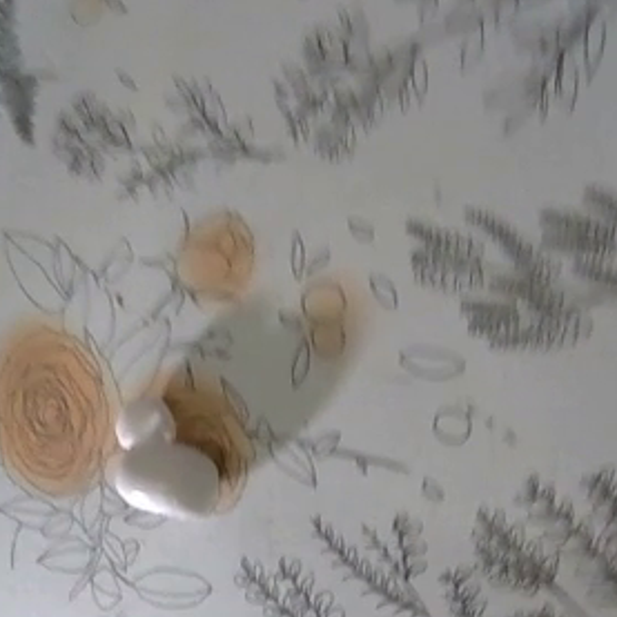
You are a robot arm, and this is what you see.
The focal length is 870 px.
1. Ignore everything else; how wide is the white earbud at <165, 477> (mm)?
16 mm.
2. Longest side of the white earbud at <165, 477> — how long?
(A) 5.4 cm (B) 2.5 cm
(B)
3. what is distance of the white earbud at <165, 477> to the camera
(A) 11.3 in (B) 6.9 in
(B)
